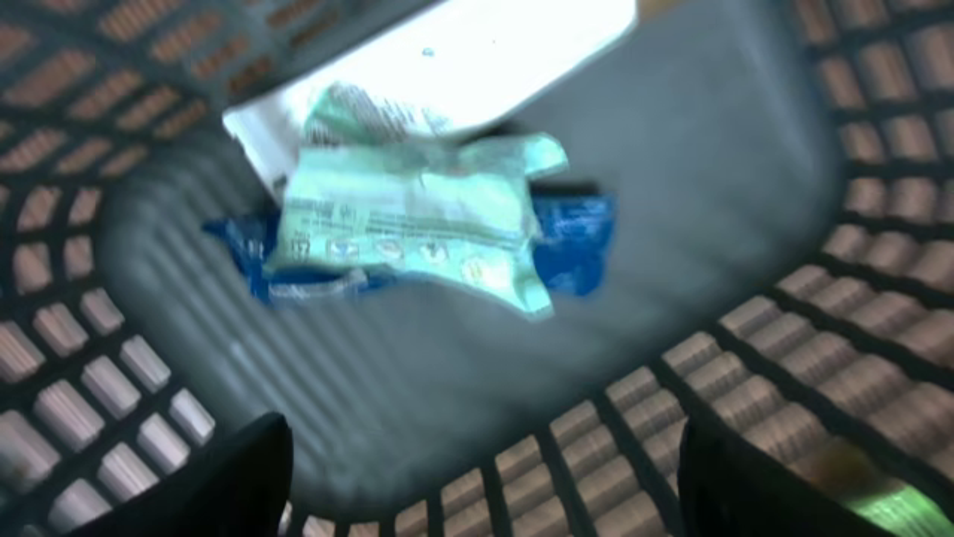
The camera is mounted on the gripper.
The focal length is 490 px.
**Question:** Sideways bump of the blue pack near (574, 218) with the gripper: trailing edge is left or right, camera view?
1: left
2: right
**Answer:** 1: left

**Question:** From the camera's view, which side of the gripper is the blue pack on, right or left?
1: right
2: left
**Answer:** 1: right

